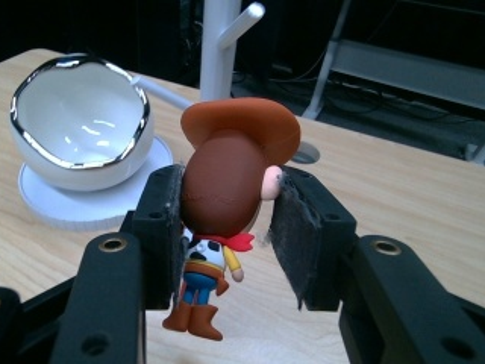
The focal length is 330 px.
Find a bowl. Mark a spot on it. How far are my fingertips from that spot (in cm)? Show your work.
Where the fingertips would meet: at (226, 207), depth ≈ 11.2 cm
Bowl: at (82, 129), depth ≈ 36.6 cm
Forward = object depth − fingertip depth = 36.6 − 11.2 = 25.4 cm
Right of the fingertips ≈ -14.0 cm
Down from the fingertips ≈ -6.8 cm
Total distance = √(forward² + right² + down²) = √(25.4² + (-14.0)² + (-6.8)²) = 29.8 cm
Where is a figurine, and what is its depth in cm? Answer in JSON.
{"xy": [240, 131], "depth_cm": 10.8}
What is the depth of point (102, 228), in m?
0.320
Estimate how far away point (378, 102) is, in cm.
181.6
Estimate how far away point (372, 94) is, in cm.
184.8
